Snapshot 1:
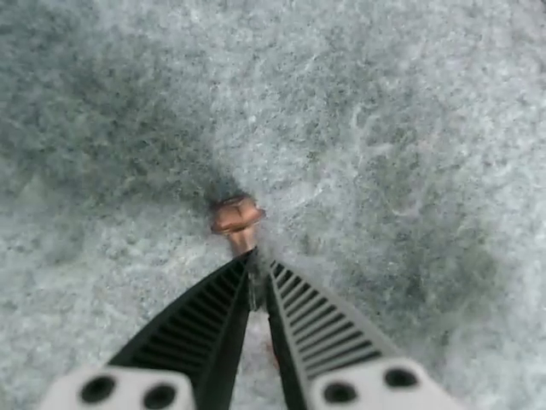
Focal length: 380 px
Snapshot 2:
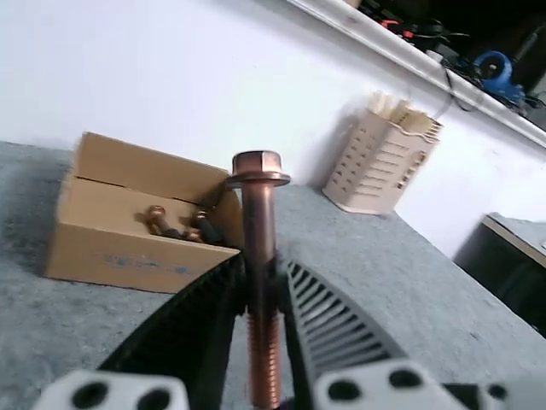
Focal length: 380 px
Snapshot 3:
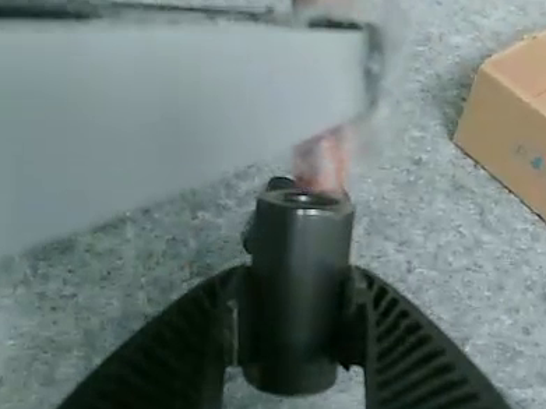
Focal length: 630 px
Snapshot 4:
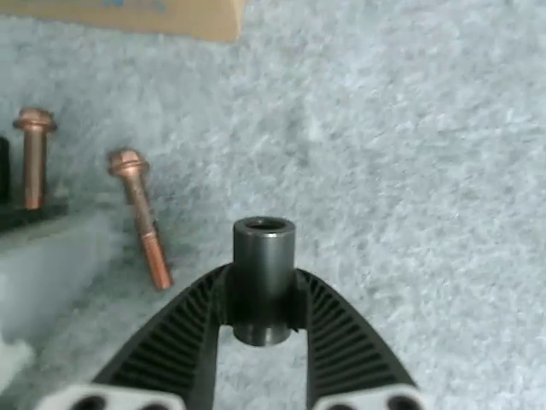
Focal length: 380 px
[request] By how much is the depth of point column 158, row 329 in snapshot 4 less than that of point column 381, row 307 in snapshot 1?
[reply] 6.9 centimetres
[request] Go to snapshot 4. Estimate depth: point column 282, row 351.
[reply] Approximately 19.6 centimetres
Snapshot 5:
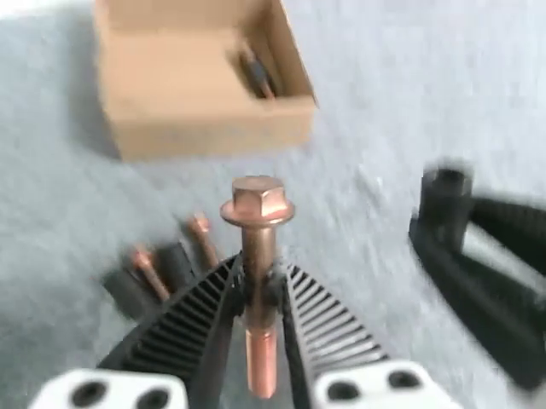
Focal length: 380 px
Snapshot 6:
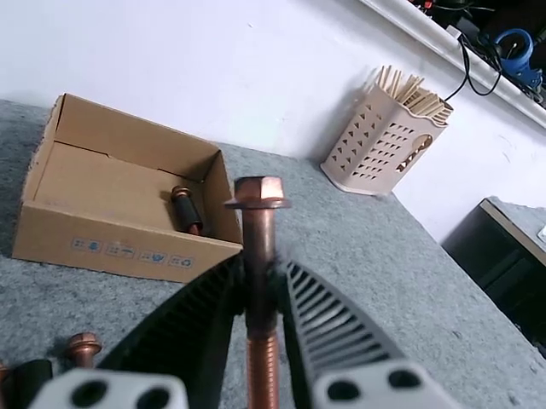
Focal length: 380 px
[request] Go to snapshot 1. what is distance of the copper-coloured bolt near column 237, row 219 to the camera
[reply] Approximately 14.1 centimetres
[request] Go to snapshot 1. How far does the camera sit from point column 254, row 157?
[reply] Approximately 14.6 centimetres
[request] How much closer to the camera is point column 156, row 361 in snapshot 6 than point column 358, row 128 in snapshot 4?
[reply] 12.9 centimetres
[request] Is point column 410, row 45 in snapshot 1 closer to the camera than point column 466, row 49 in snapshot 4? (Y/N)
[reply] Y
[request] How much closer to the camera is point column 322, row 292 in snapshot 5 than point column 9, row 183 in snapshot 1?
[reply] 2.7 centimetres
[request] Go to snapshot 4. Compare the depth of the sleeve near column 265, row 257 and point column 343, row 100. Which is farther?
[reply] Point column 343, row 100
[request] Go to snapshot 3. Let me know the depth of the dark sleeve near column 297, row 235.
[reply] Approximately 11.0 centimetres
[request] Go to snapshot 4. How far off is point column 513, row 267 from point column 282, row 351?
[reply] Approximately 12.6 centimetres
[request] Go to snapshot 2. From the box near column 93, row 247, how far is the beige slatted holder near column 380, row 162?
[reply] Approximately 46.4 centimetres
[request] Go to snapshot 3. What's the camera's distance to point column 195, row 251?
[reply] Approximately 26.8 centimetres
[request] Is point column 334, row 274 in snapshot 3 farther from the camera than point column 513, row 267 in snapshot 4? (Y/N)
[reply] N
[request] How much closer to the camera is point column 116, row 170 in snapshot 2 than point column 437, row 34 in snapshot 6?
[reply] 17.2 centimetres
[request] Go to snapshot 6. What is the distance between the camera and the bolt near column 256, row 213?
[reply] Approximately 10.8 centimetres
